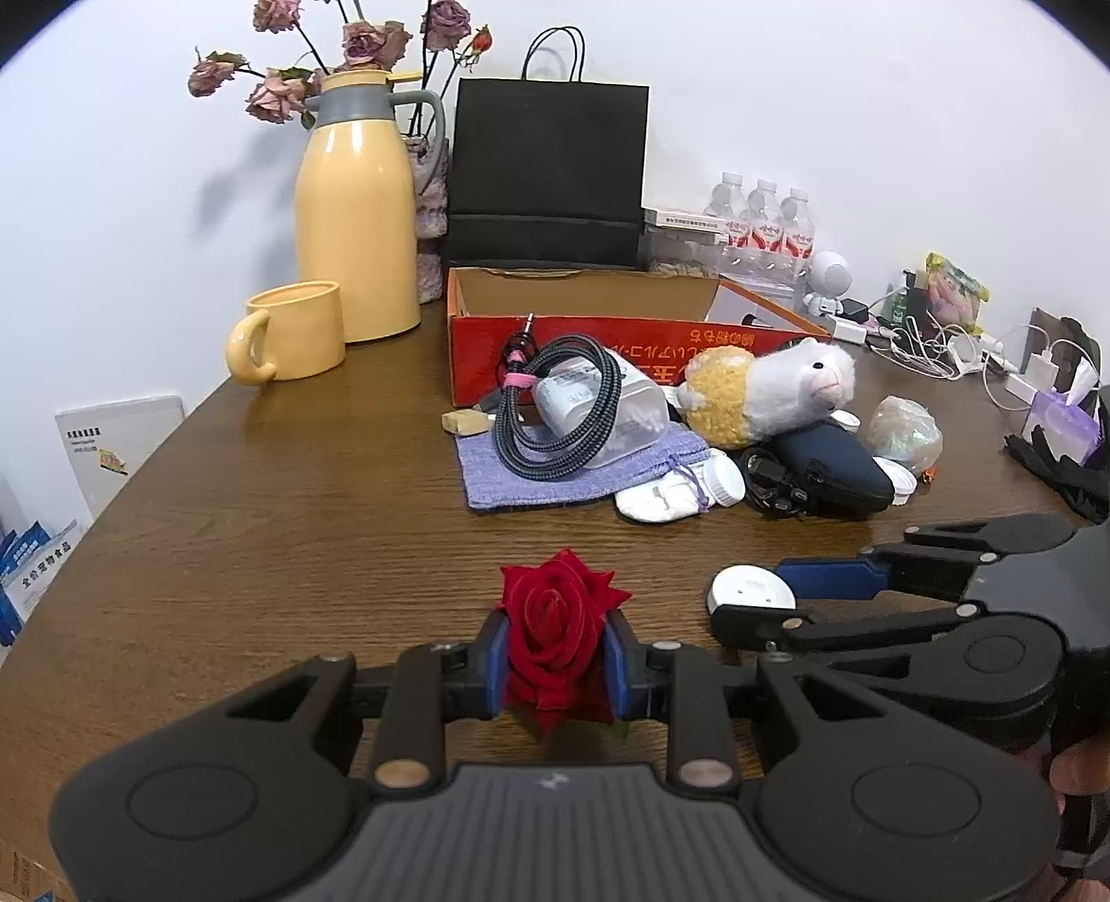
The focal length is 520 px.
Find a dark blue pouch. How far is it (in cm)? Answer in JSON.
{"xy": [837, 469], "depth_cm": 26.7}
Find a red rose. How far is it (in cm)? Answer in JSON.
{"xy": [556, 625], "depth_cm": 14.3}
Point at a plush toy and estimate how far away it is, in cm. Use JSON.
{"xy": [771, 393], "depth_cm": 29.5}
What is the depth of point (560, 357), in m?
0.32
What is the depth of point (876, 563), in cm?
18.6
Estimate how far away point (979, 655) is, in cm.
9.7
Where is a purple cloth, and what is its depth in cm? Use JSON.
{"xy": [520, 494], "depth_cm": 28.0}
